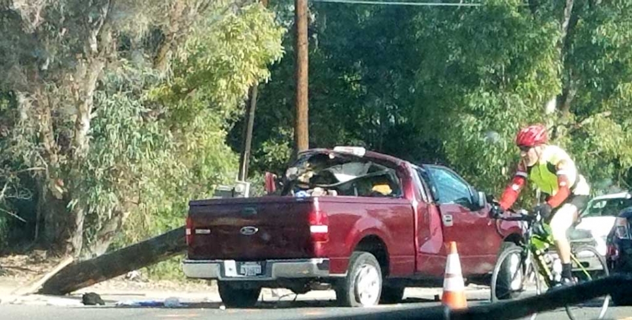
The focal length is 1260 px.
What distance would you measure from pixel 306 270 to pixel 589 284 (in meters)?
8.92

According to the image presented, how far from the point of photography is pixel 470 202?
14.4 meters

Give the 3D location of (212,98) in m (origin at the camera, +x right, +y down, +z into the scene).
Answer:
(-1.89, -1.13, 23.05)

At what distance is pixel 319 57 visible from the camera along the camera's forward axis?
32.9 m

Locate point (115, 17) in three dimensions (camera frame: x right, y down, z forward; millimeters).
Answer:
(-3352, -2387, 21094)

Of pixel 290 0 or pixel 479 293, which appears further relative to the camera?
pixel 290 0

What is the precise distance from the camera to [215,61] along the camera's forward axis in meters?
22.4

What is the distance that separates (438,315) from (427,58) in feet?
70.9

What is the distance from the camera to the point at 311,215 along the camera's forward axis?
12680mm

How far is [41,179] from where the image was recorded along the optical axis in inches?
894

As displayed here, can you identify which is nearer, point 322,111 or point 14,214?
point 14,214

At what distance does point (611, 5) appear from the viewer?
2377 centimetres

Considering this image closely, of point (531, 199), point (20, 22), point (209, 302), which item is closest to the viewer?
point (209, 302)

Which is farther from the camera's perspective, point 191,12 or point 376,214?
point 191,12

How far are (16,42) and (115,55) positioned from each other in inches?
67.7

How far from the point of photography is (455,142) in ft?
80.9

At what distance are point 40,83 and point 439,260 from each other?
32.1 feet

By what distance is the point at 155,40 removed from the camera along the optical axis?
22469 millimetres

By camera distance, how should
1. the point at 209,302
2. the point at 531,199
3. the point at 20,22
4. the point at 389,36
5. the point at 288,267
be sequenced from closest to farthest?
the point at 288,267 → the point at 209,302 → the point at 20,22 → the point at 531,199 → the point at 389,36

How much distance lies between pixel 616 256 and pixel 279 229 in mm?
3440

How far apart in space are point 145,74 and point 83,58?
3.58ft

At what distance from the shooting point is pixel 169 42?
22.0 meters

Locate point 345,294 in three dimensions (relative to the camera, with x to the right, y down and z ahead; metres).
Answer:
(0.31, 1.39, 13.00)
